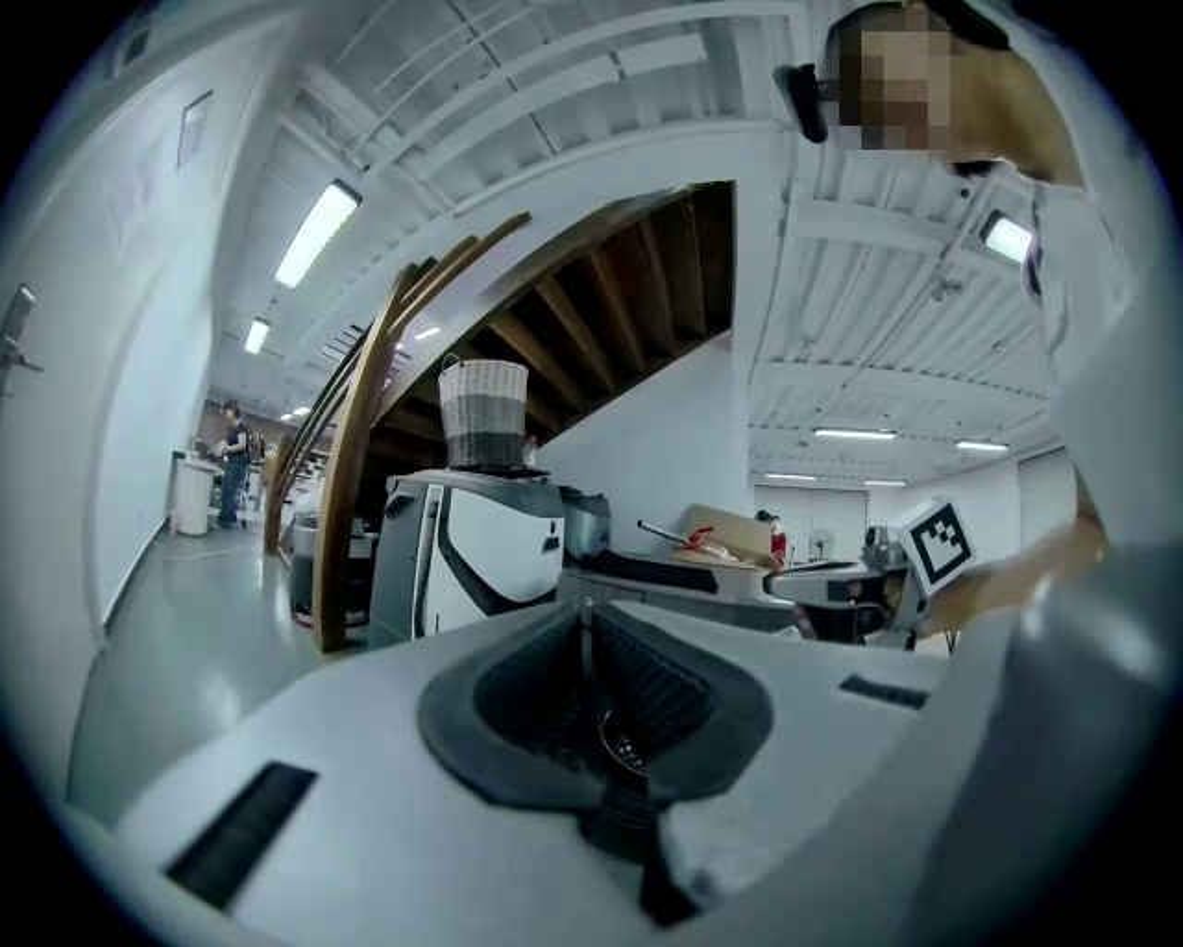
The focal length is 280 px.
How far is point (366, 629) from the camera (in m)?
1.375
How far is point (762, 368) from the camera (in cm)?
254.1
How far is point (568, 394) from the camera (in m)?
1.946
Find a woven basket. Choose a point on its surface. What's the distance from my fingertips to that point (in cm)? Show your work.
Where the fingertips would meet: at (606, 600), depth ≈ 11.0 cm
Woven basket: at (483, 396), depth ≈ 102.3 cm
Ahead = object depth - fingertip depth = 102.3 - 11.0 = 91.3 cm
Right of the fingertips ≈ -41.2 cm
Down from the fingertips ≈ -34.6 cm
Total distance = sqrt(ahead^2 + right^2 + down^2) = sqrt(91.3^2 + (-41.2)^2 + (-34.6)^2) = 106.0 cm
